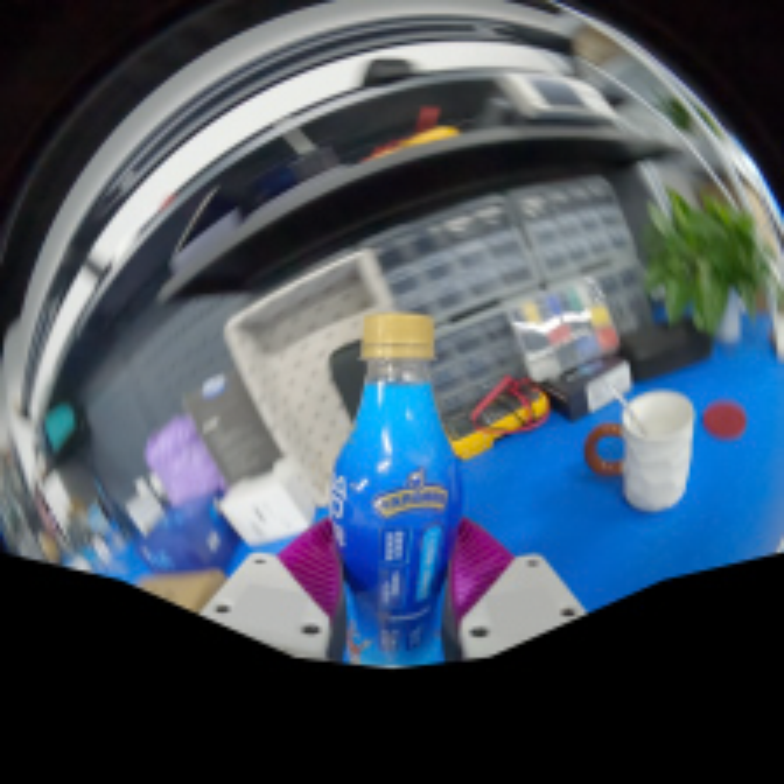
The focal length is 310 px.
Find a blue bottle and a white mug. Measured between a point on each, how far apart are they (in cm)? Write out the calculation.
Blue bottle: at (397, 509), depth ≈ 9.5 cm
White mug: at (642, 474), depth ≈ 19.6 cm
Difference in the image plane ≈ 22.5 cm
Depth difference = 19.6 − 9.5 = 10.1 cm
Straight-line distance = √(difference in the image plane² + depth difference²) = √(22.5² + 10.1²) = 24.7 cm
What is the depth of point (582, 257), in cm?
46.5
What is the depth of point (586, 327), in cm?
44.4
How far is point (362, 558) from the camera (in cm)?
10.0
